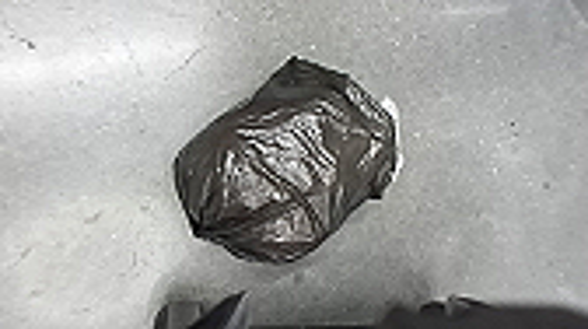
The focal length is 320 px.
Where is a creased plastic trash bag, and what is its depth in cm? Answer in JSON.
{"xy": [271, 166], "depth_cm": 42.4}
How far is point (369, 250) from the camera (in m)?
0.74
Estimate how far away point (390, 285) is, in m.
0.76
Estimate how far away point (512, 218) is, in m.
0.94
